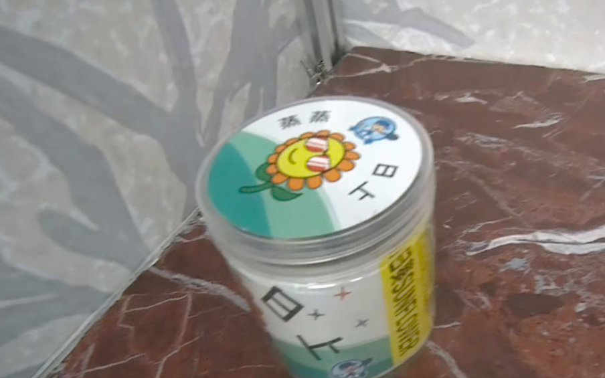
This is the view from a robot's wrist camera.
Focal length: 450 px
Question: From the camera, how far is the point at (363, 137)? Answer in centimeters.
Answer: 17.3 cm

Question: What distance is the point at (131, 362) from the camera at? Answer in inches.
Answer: 9.1 in

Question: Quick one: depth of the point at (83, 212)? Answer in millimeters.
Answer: 323 mm

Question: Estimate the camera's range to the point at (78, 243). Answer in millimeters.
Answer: 322 mm

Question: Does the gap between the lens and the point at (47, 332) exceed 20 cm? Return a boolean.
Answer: true

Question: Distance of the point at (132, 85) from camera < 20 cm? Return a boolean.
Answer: false

